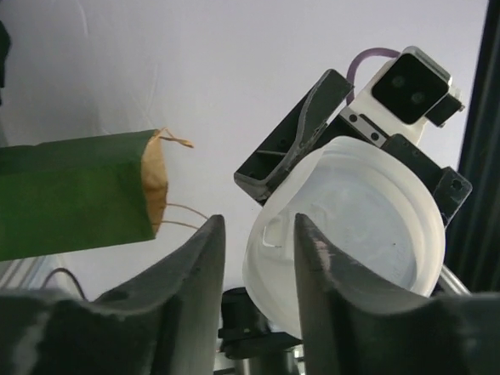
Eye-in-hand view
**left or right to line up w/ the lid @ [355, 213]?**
I'm going with right.

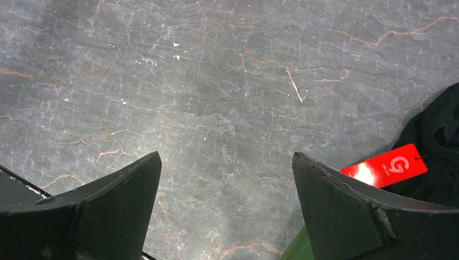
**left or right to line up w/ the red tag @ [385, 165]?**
I'm going with right.

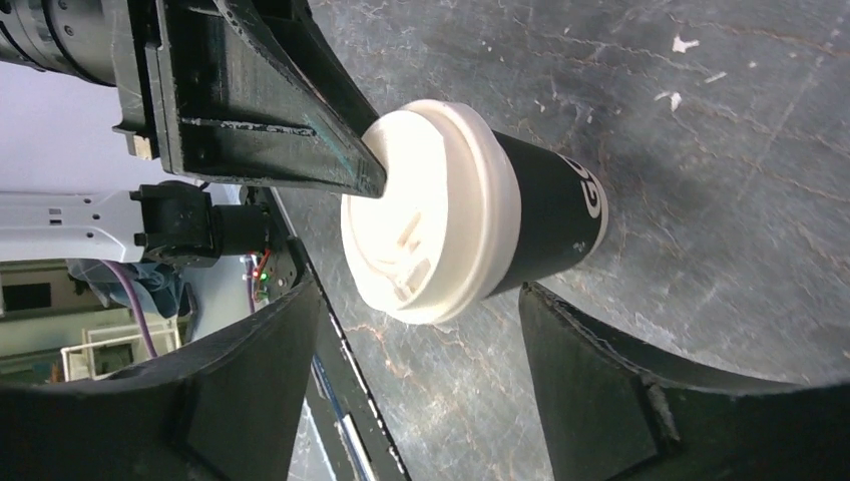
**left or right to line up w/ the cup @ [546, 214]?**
I'm going with right.

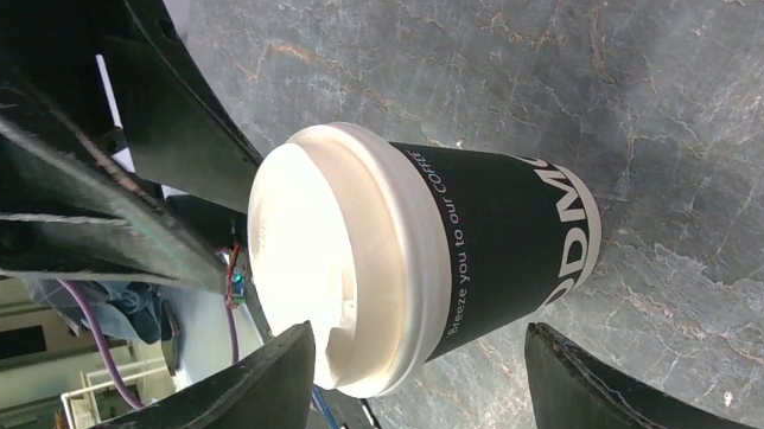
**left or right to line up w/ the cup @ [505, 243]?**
I'm going with right.

